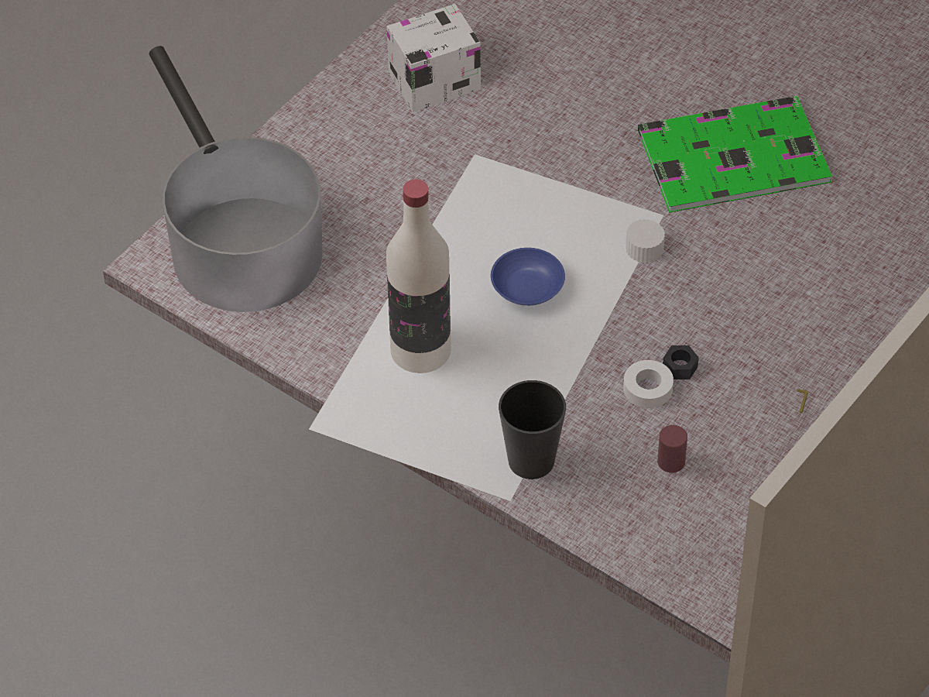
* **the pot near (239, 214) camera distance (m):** 3.66
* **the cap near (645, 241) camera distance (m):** 3.59
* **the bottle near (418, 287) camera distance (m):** 3.37
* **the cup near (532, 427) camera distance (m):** 3.40
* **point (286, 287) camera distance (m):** 3.55
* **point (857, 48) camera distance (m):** 3.85
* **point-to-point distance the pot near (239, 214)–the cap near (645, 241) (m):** 0.53
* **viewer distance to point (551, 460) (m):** 3.38
